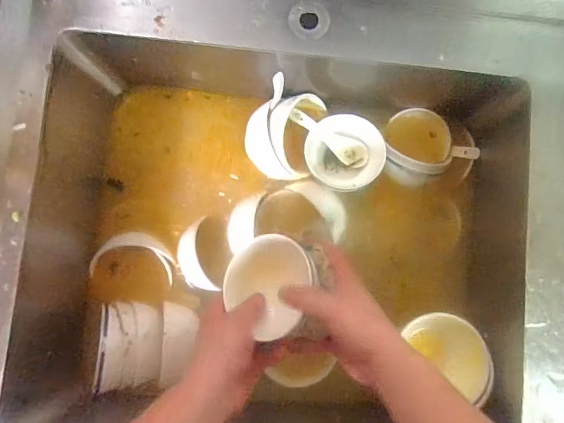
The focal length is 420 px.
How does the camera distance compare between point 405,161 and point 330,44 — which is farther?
point 405,161

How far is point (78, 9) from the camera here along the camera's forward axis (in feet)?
1.599

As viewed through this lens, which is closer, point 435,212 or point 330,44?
point 330,44

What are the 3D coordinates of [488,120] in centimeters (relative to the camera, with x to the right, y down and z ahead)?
(28.8, -12.7, 55.4)

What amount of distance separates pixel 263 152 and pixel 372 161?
6.09 inches

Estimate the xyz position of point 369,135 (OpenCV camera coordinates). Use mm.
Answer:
(125, -107, 581)

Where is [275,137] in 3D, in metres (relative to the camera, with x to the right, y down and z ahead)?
(-0.006, -0.095, 0.543)

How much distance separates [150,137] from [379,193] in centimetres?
32.5

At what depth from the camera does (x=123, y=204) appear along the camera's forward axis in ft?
1.964

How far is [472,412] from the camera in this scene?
1.086ft

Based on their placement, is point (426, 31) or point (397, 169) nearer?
point (426, 31)

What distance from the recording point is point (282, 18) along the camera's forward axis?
1.492 feet

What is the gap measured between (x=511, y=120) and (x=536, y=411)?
1.173 ft

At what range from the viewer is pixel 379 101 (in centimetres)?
58.6

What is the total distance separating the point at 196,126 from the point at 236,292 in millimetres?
256

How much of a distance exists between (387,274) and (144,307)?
13.18 inches

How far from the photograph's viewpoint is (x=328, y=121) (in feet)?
1.906

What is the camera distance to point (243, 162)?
60.8 centimetres

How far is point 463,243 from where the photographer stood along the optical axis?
1.911ft

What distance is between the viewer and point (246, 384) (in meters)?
0.419

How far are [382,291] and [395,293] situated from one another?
2.0cm
